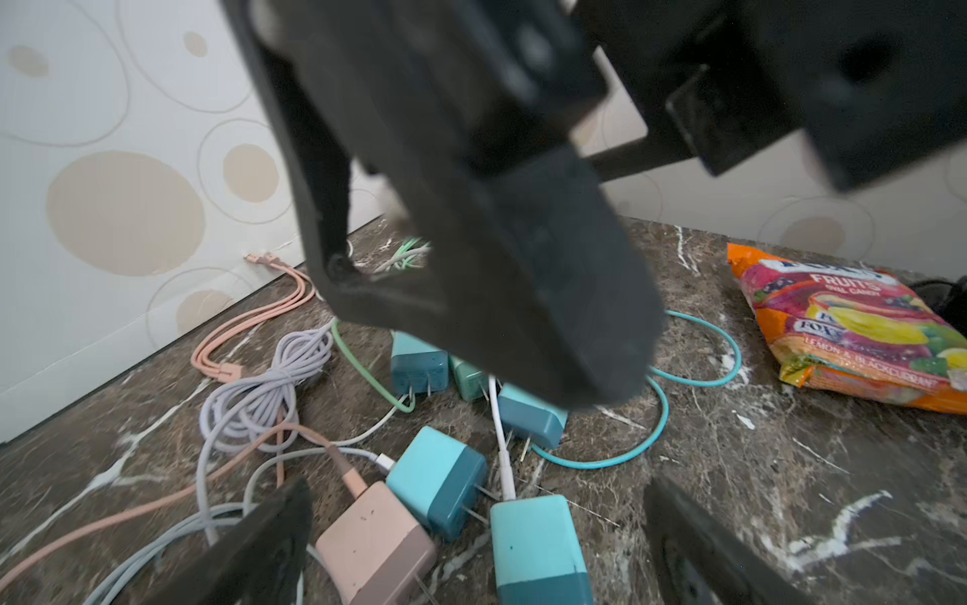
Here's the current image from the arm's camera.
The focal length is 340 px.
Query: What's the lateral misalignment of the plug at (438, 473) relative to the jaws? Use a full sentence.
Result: The horizontal offset in the image from the tool tip to the plug at (438, 473) is 2.1 cm to the left.
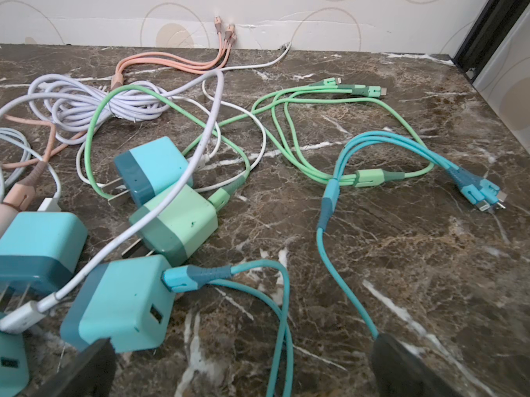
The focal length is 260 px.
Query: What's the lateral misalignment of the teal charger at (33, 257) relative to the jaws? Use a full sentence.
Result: The horizontal offset in the image from the tool tip to the teal charger at (33, 257) is 12.2 cm to the left.
